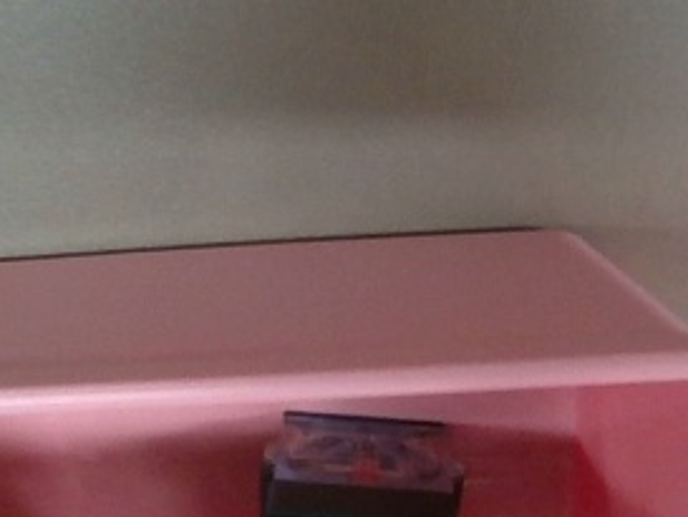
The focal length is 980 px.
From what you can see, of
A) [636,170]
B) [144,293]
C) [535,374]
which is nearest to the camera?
[535,374]

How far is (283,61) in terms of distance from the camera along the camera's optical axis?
17.2cm

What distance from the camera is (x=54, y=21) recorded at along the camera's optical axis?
17.0cm

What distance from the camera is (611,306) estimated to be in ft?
0.455

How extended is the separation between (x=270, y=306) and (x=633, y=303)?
0.053m

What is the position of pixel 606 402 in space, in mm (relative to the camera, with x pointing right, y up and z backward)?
(49, -27, -180)

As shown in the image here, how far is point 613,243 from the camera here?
183 millimetres

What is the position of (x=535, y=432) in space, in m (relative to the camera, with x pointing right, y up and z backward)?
(0.039, -0.035, -0.196)

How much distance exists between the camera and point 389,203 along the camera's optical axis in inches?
7.10

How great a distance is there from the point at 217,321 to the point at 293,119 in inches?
1.92

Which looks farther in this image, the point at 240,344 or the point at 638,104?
the point at 638,104

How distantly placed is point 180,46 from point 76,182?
0.104ft

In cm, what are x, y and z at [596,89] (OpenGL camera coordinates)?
(4.4, 3.0, -17.3)

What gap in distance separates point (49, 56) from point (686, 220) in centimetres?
11.8

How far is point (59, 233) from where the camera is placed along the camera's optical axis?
0.183m

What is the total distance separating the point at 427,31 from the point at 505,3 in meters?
0.014

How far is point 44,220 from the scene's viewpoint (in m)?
0.182

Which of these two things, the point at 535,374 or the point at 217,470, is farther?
the point at 217,470

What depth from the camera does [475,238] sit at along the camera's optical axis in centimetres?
17.9

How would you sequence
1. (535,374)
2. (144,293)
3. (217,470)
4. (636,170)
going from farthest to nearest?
1. (217,470)
2. (636,170)
3. (144,293)
4. (535,374)

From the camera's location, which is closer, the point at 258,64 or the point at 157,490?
the point at 258,64

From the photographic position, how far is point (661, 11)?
0.168m

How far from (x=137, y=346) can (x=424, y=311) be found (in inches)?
1.58
